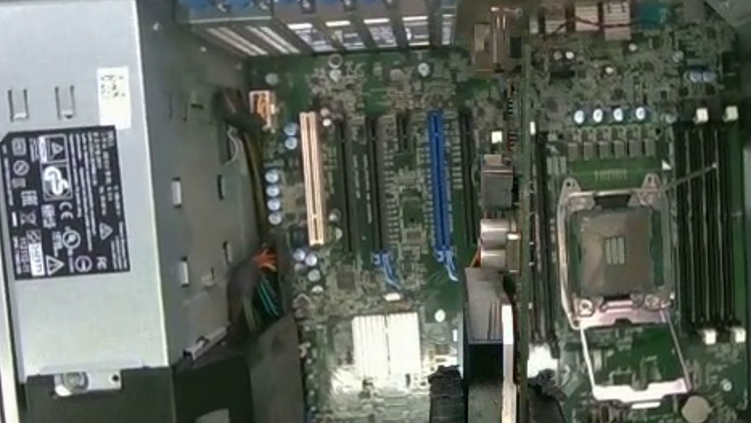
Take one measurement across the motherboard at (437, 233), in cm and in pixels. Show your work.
Physical span ~ 31.5 cm
Edge pixels: (273, 241), (740, 221)
Span in pixels = sqrt((740 - 273)**2 + (241 - 221)**2) = 467 px
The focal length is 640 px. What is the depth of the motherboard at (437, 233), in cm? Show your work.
Distance = focal length * physical span / span in pixels = 640 * 31.5 / 467 = 43.2 cm
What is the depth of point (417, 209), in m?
0.42
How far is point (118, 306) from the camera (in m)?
0.28
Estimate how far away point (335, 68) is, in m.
0.42
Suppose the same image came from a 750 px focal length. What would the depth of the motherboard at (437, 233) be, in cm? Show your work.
Distance = focal length * physical span / span in pixels = 750 * 31.5 / 467 = 50.6 cm
